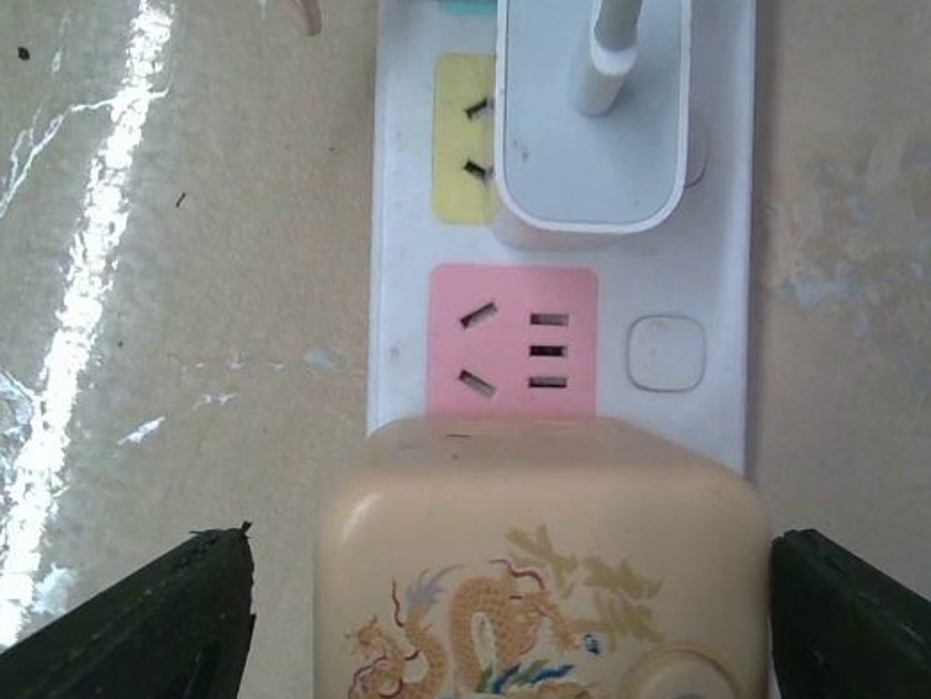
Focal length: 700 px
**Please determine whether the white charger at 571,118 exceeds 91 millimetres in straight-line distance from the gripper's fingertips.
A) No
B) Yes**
A) No

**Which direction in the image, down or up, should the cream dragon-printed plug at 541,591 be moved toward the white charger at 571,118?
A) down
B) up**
B) up

